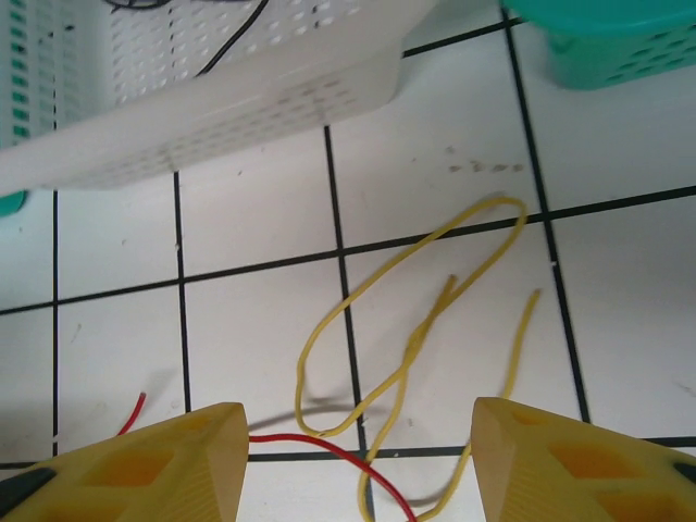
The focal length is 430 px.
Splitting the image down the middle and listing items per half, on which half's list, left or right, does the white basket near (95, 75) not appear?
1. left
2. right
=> 2
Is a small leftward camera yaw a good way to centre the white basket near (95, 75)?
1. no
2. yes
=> 2
